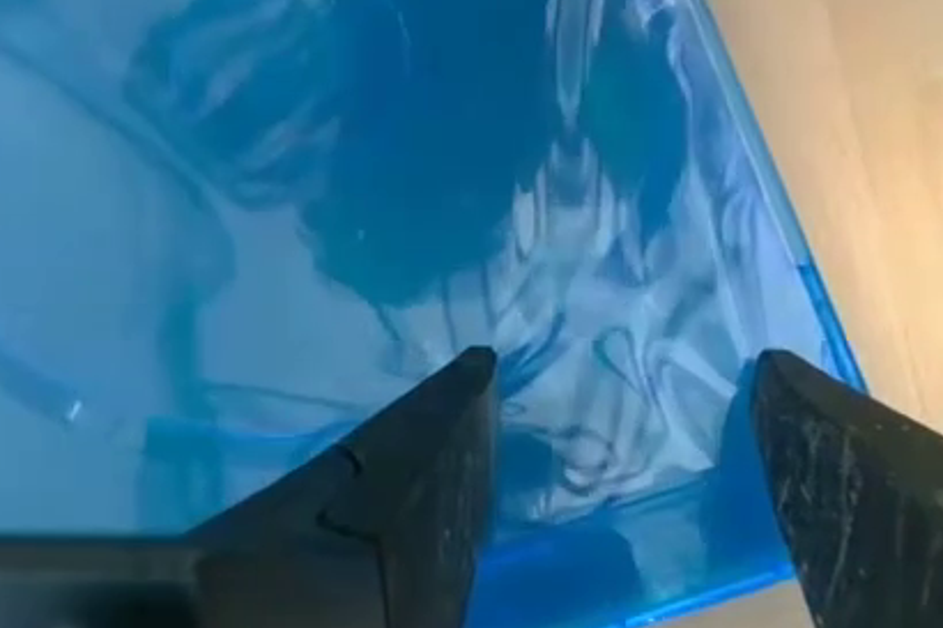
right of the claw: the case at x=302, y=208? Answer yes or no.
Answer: No.
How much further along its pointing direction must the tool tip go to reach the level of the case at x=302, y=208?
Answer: The case at x=302, y=208: 3.5 cm.
